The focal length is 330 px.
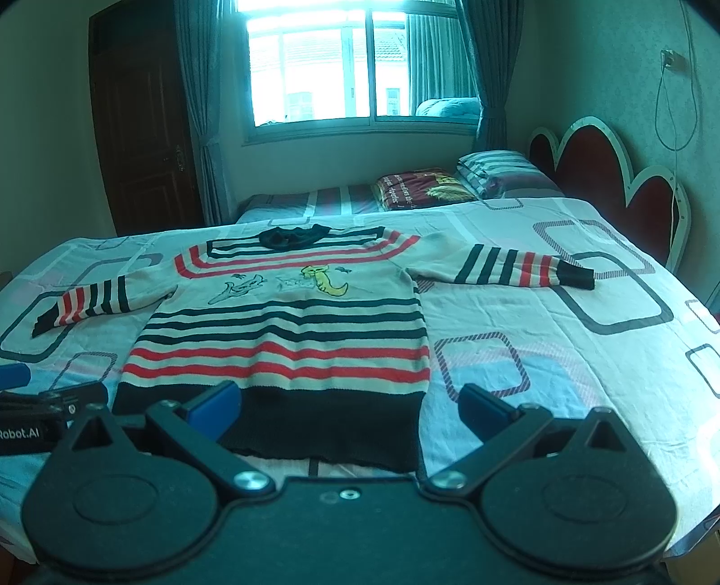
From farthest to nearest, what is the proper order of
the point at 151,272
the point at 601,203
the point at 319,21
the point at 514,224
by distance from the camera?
the point at 319,21, the point at 601,203, the point at 514,224, the point at 151,272

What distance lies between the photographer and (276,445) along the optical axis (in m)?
0.29

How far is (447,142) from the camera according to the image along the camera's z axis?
2019mm

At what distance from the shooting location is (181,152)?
6.149 feet

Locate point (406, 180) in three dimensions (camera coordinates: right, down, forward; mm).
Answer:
(291, -692, 1725)

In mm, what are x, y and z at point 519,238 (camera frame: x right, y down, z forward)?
(361, -150, 657)

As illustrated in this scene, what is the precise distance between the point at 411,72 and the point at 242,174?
1.96 meters

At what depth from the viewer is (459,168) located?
1.91 meters

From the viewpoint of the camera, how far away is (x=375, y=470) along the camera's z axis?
0.883 feet

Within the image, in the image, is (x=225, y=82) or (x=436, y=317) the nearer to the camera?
(x=436, y=317)

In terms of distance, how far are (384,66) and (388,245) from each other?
2.78m

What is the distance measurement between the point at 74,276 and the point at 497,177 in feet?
5.99

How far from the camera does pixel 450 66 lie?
2559 mm

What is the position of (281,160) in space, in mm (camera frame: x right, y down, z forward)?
(-471, -955, 2006)

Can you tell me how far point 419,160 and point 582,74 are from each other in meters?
1.27

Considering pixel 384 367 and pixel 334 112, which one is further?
pixel 334 112

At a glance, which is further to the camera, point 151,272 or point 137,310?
point 151,272

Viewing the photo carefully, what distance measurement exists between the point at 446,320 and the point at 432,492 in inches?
15.95

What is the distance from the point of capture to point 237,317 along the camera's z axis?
0.46 meters

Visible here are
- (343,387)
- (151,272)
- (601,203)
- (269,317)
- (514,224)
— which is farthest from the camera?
(601,203)

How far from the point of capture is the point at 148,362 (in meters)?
0.38

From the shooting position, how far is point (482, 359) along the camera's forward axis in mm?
375

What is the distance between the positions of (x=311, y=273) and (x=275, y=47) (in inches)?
80.35
